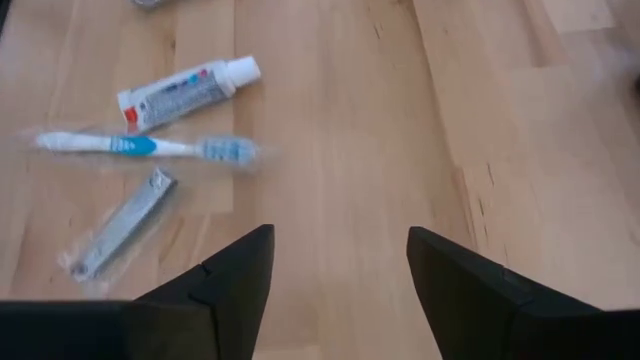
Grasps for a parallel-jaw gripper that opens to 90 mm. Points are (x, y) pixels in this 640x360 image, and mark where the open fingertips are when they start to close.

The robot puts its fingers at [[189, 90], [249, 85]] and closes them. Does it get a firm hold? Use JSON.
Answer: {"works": false, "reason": "too_narrow"}

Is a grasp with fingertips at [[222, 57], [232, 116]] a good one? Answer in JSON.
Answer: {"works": true}

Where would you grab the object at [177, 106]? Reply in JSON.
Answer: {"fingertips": [[211, 59], [222, 122]]}

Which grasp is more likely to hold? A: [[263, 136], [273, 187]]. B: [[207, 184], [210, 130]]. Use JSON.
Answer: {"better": "B", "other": "slips"}

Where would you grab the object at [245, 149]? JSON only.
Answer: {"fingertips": [[229, 129], [230, 184]]}

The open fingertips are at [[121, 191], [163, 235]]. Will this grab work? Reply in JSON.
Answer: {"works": true}

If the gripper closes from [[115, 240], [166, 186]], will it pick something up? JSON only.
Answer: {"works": false, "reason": "too_narrow"}

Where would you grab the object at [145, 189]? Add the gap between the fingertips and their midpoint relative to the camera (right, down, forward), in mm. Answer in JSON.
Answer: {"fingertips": [[110, 208], [147, 247]], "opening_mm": 38, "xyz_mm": [-116, 28, 199]}

